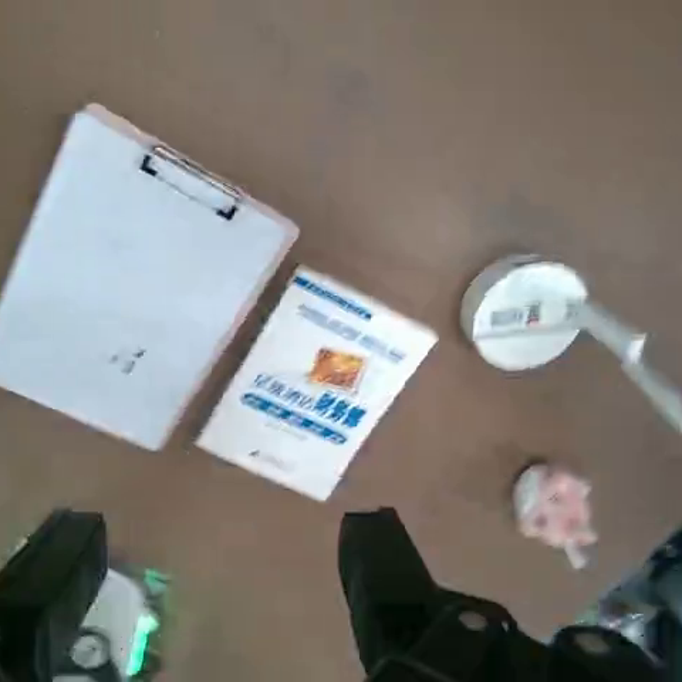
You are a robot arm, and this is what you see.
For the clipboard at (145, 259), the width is 8.8 in.
